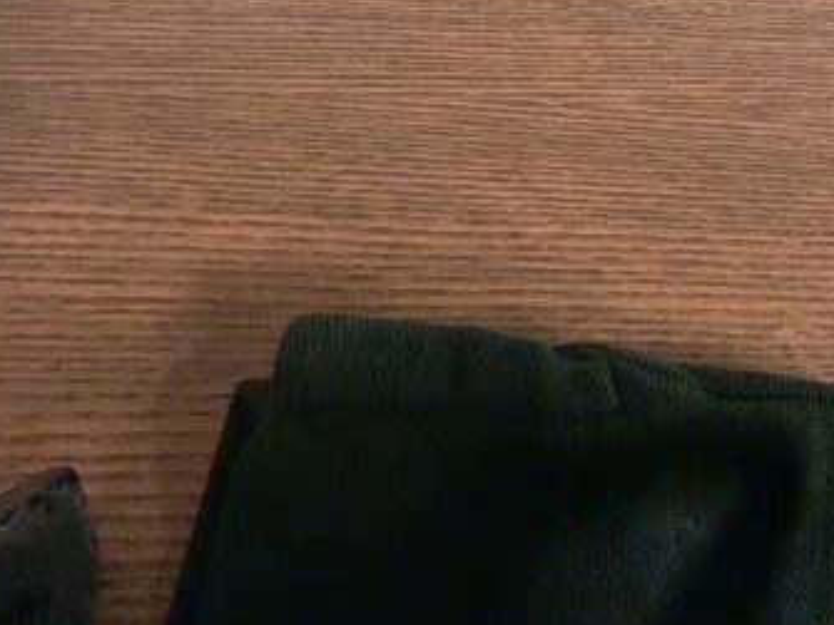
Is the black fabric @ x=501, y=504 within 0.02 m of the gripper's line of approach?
Yes.

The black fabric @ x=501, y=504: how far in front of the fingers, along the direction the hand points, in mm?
10

